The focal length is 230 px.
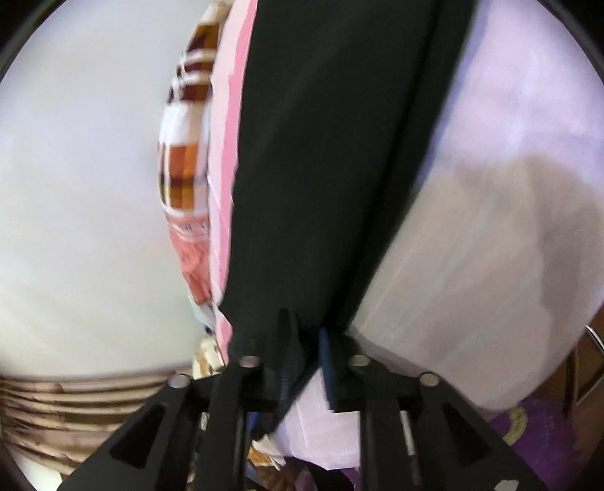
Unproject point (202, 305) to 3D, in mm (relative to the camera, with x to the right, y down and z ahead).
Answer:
(-353, 175, 773)

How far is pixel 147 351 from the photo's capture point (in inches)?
39.56

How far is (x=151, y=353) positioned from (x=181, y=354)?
0.179m

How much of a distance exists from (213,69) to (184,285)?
0.781 meters

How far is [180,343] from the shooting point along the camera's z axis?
1.072m

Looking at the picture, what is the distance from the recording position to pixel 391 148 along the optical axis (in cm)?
8.3

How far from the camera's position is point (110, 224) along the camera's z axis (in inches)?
22.65

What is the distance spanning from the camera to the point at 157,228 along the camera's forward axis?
0.670m

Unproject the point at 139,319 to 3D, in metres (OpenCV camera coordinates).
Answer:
(-0.751, 0.289, 0.863)

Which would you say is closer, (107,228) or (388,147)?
(388,147)

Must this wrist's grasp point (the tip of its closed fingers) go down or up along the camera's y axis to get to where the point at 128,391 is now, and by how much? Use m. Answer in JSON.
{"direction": "down", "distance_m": 0.764}

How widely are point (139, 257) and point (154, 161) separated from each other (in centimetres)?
35.8

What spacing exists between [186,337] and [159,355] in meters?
0.261

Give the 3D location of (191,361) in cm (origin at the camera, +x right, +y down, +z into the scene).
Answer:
(-67.5, 64.5, 121.8)

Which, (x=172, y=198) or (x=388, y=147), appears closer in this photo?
(x=388, y=147)

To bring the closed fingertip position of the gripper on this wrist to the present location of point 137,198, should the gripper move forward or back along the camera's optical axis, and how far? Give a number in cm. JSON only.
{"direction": "forward", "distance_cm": 45.1}

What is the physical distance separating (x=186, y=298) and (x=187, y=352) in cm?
46.8

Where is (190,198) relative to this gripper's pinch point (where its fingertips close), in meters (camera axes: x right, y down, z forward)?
(-0.277, -0.182, 0.391)

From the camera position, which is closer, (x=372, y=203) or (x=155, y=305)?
(x=372, y=203)

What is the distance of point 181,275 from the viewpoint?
82.3cm

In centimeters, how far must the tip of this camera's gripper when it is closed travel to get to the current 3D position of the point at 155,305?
98.2

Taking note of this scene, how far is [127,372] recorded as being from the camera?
1.026 meters

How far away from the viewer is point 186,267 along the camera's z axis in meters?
0.686

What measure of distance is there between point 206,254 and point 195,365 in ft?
2.362

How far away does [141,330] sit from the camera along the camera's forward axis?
0.907 meters

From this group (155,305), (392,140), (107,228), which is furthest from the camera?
(155,305)

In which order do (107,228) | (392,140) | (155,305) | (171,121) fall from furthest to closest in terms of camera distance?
(155,305), (107,228), (171,121), (392,140)
